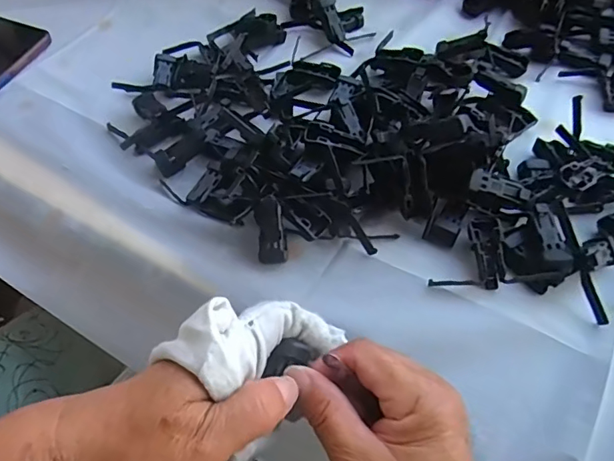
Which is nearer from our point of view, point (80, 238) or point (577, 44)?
point (80, 238)

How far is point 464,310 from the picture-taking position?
0.350 metres

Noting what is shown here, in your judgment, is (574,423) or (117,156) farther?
(117,156)

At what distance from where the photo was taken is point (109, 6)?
542 millimetres

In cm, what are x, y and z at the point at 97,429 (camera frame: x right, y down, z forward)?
(-9.0, 8.6, 21.2)

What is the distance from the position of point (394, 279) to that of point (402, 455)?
6.04 inches

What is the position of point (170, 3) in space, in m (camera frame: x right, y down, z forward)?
(-0.151, -0.250, 0.550)

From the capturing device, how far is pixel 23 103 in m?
0.449

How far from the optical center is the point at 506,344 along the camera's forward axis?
33.6cm

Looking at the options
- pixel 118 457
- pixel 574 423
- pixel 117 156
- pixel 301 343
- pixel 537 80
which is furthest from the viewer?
pixel 537 80

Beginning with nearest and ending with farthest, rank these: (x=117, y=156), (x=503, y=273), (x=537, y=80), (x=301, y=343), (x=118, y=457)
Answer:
1. (x=118, y=457)
2. (x=301, y=343)
3. (x=503, y=273)
4. (x=117, y=156)
5. (x=537, y=80)

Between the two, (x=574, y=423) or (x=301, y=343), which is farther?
(x=574, y=423)

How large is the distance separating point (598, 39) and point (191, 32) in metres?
0.395

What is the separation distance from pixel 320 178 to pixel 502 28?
295mm

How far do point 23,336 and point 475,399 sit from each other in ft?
1.232

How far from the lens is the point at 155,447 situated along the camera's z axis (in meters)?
0.207

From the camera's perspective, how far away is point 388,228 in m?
0.390

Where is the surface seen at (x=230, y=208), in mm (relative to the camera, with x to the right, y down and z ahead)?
(-58, -17, 379)

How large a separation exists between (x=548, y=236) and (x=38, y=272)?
372 millimetres

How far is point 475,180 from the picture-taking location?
14.59 inches

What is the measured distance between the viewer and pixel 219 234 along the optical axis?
0.377 metres

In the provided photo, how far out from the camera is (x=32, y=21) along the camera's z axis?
1.703 feet

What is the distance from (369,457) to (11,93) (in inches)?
17.36
